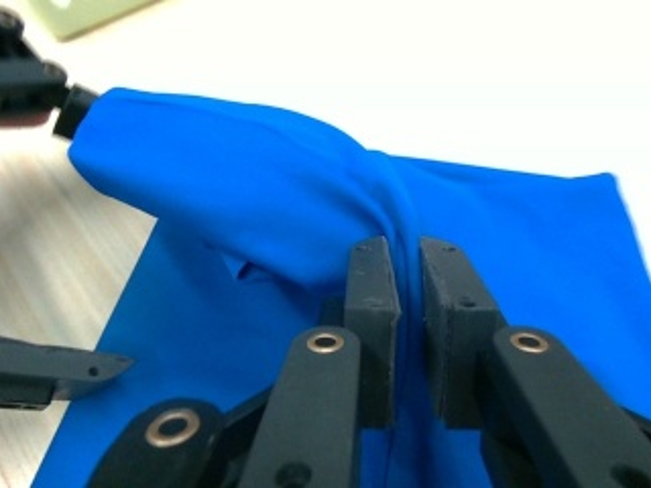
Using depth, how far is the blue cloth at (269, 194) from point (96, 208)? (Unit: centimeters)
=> 10.3
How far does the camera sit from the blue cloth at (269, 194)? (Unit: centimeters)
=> 12.9
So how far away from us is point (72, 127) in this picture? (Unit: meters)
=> 0.177
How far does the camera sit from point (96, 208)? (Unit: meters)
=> 0.194
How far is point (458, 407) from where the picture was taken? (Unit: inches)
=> 3.0
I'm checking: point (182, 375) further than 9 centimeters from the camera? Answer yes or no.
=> Yes
